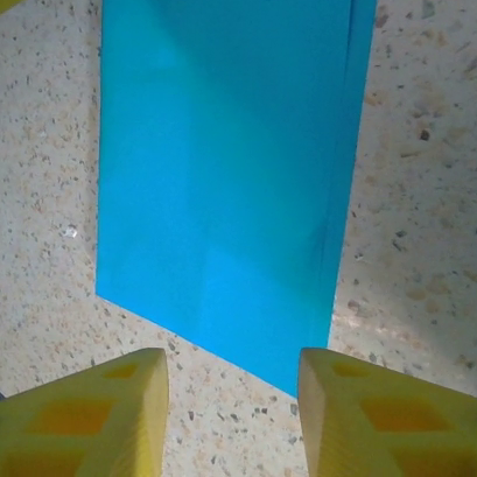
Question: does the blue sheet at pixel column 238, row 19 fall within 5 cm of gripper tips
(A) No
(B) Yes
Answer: A

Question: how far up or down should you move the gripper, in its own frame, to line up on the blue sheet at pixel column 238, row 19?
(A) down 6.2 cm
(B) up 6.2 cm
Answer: B

